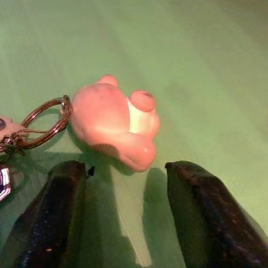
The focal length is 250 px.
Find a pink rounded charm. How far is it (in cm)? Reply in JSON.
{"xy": [114, 122], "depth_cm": 10.6}
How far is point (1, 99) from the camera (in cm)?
12.1
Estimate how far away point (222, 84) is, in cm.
16.4
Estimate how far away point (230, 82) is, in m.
0.17
